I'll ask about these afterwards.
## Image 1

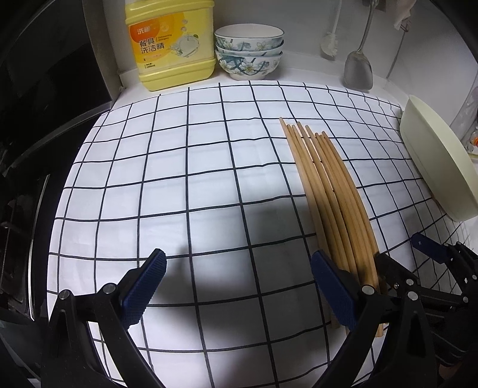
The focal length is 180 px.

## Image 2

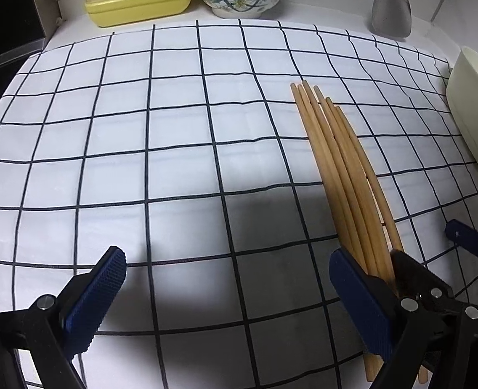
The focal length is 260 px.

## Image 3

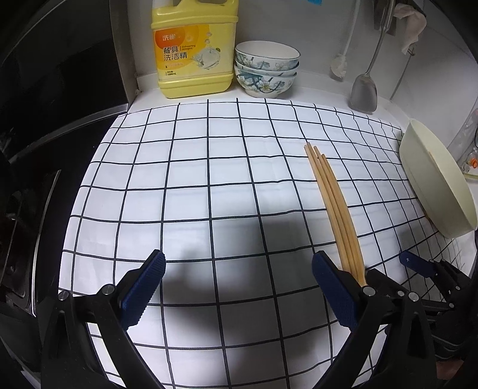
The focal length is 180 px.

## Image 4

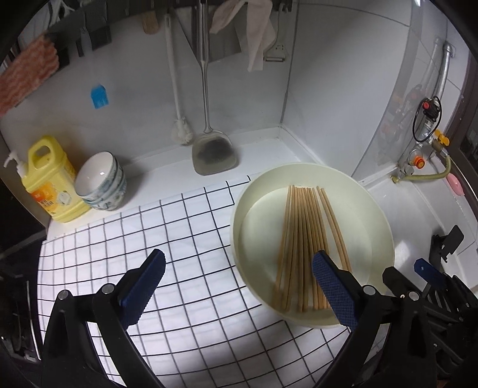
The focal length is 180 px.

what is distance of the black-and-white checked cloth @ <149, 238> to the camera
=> About 312 mm
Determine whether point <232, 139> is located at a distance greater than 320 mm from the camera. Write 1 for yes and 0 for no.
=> 1
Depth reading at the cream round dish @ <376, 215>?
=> About 279 mm
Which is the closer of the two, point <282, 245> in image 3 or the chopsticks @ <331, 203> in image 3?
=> Point <282, 245> in image 3
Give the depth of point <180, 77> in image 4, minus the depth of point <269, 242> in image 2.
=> 141 mm
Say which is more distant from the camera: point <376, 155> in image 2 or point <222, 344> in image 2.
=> Point <376, 155> in image 2
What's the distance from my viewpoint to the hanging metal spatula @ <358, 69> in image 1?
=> About 256 mm
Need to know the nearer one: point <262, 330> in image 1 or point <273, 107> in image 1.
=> Point <262, 330> in image 1
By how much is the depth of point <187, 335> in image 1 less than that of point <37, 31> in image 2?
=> 103 mm
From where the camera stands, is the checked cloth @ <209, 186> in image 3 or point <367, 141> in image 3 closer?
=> The checked cloth @ <209, 186> in image 3
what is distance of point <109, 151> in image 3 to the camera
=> About 194 mm
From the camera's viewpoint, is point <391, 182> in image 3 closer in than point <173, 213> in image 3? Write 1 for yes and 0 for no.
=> 0
